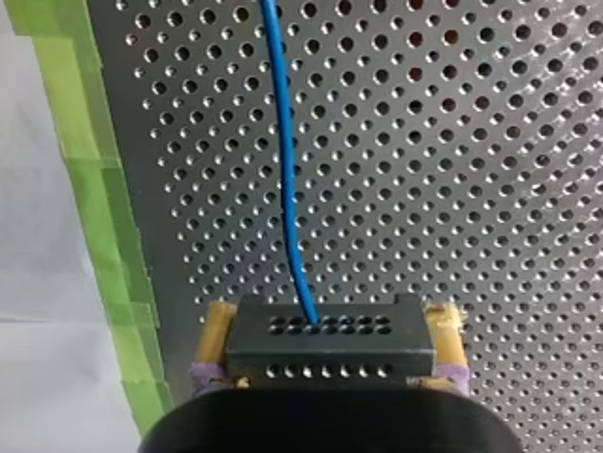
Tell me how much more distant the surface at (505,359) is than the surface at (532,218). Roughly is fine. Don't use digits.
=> seven centimetres
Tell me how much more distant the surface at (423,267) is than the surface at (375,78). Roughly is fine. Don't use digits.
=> seven centimetres
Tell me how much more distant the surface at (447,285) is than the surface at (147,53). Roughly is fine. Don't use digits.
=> six centimetres
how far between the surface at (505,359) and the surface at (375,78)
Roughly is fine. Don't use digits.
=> twenty-five centimetres
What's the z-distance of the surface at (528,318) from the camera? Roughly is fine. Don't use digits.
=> forty-two centimetres
